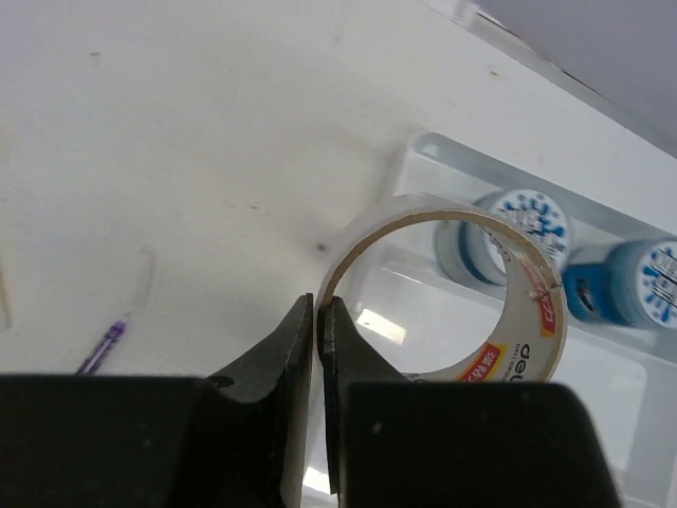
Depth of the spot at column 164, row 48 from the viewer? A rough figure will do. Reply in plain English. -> The distance from the camera to the spot at column 164, row 48 is 12 in.
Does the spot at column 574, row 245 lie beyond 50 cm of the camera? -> No
